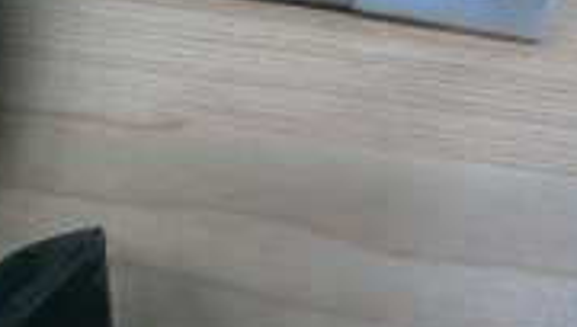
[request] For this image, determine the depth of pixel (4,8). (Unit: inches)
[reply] 5.7
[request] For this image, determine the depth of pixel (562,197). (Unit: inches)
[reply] 4.6
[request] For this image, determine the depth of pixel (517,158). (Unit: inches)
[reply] 4.7
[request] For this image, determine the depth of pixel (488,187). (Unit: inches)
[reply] 4.6
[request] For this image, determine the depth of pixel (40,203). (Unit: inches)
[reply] 4.7
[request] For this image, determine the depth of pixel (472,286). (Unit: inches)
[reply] 4.2
